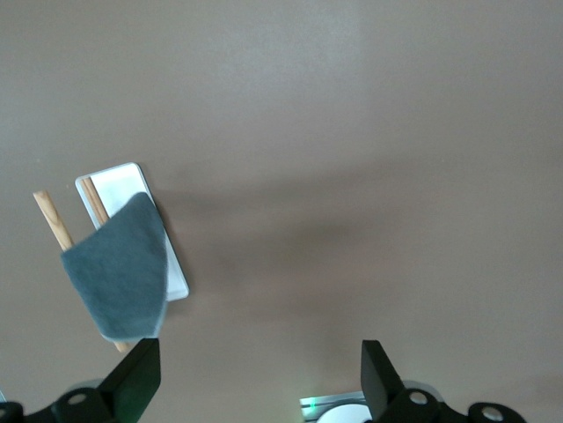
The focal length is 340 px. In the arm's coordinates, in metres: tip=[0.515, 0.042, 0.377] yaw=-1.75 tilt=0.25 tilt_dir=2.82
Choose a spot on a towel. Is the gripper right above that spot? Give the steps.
Towel: at (123, 273)
Where the gripper would land: (285, 173)
Offset right in the picture ≈ -0.217 m
Offset up in the picture ≈ -0.107 m
Picture right, in the arm's axes = (cos(yaw), sin(yaw)) = (cos(-1.75), sin(-1.75)) = (-0.178, -0.984)
Picture up, in the arm's axes = (-sin(yaw), cos(yaw)) = (0.984, -0.178)
Move = offset right × picture right + offset up × picture up = -0.217 × (-0.178, -0.984) + (-0.107) × (0.984, -0.178) = (-0.067, 0.233) m
New position = tip + move = (0.515, 0.042) + (-0.067, 0.233) = (0.448, 0.275) m
Distance to move = √((-0.067)² + 0.233²) = 0.242 m
Lined up (within 0.02 m)? 0.242 ≥ 0.02, so no
